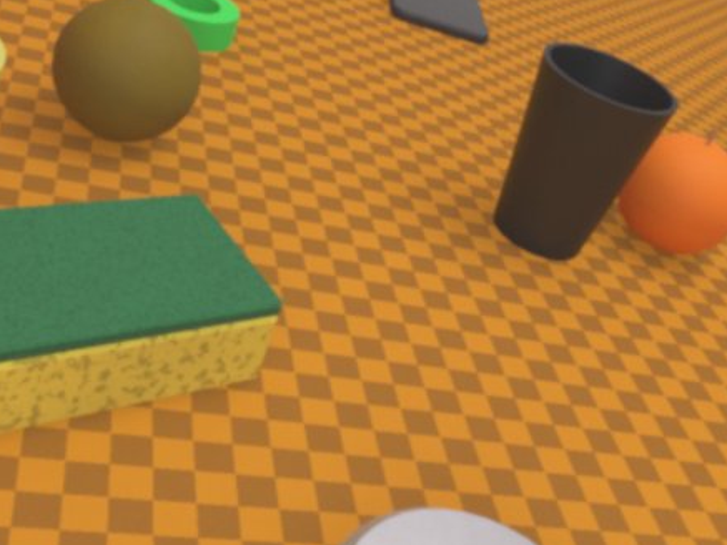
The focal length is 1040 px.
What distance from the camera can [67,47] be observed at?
452 mm

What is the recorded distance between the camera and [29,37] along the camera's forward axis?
1.792ft

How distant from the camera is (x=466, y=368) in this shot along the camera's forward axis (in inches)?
16.99

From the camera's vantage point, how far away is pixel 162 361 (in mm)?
348

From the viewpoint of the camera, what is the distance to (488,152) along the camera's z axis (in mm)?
613

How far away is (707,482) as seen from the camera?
42.0 cm

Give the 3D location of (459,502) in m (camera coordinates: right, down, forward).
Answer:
(0.034, 0.081, 0.367)

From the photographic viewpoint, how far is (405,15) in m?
0.747

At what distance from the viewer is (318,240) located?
475 mm

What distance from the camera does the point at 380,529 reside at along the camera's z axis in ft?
0.974
